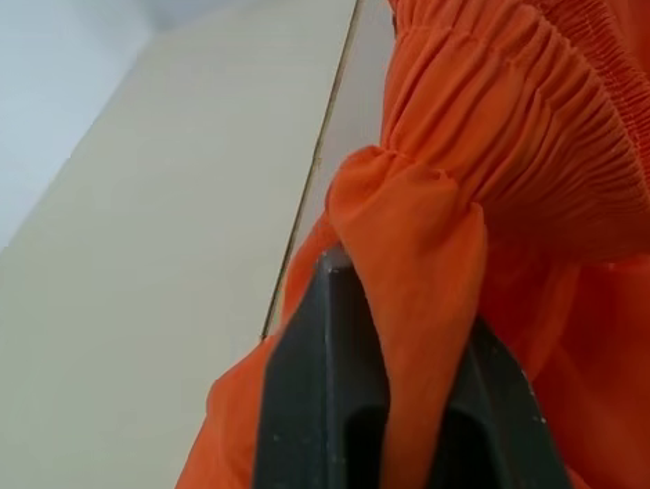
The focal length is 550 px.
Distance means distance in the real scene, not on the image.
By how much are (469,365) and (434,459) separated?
1.1 centimetres

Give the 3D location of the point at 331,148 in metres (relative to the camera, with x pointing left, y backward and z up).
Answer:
(-0.005, -0.440, 0.077)

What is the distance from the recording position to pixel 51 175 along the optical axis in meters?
0.688

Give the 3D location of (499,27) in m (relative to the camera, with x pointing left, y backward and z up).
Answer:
(-0.024, -0.074, 0.030)

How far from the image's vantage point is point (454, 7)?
76mm

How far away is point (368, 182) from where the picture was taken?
73mm

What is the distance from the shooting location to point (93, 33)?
78.8 centimetres

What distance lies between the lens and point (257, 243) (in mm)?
410

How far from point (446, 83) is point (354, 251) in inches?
1.07

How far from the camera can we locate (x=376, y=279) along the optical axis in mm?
64

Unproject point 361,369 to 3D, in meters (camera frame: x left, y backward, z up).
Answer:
(-0.004, -0.061, -0.014)

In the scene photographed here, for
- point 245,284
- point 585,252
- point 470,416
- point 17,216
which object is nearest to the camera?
point 470,416

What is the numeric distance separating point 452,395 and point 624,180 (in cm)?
4.6

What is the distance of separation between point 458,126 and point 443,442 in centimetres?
4.0

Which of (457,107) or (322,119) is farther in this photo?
(322,119)

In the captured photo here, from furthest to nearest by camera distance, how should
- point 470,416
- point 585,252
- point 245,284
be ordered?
point 245,284, point 585,252, point 470,416

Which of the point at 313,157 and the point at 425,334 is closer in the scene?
the point at 425,334

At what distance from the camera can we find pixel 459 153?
2.86 inches

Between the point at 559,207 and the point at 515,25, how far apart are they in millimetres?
29

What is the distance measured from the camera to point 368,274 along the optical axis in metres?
0.065

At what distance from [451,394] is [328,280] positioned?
0.065 ft

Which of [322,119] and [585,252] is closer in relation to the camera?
[585,252]

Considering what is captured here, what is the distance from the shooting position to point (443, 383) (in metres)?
0.061
